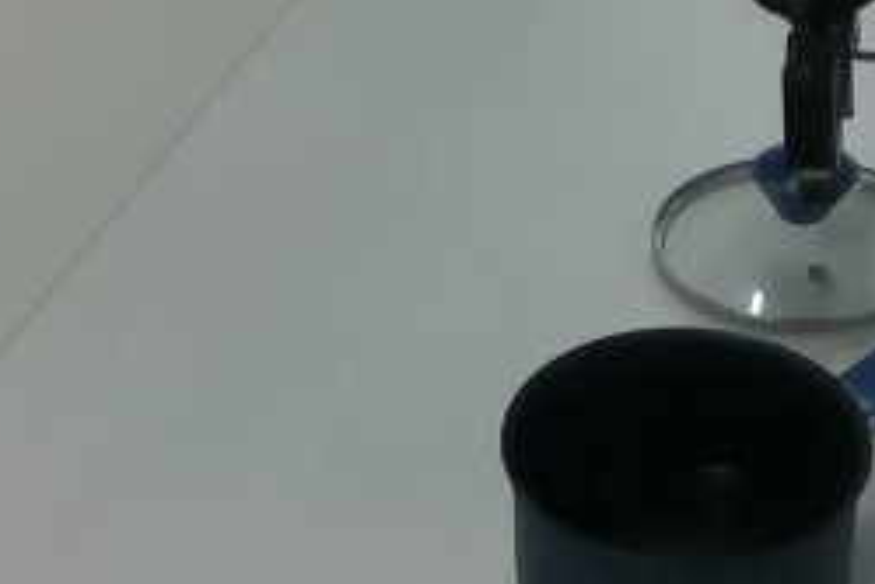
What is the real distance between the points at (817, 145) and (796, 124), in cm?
2.6
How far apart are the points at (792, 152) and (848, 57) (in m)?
0.062
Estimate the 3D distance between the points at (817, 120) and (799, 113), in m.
0.010
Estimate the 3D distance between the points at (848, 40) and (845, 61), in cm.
1.1
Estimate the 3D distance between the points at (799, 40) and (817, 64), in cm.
2.2
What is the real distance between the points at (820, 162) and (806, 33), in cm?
6.9
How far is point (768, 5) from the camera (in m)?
1.131
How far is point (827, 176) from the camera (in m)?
1.157
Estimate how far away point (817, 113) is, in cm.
111.7
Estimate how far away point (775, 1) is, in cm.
112.5
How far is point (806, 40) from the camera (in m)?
1.128
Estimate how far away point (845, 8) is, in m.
1.116
